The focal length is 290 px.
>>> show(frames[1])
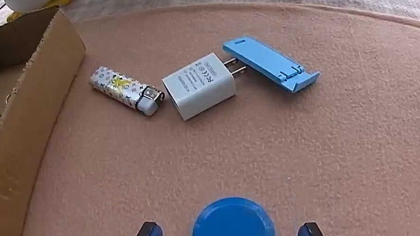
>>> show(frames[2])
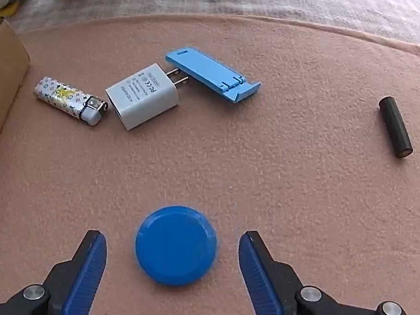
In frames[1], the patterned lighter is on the left.
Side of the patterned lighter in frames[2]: left.
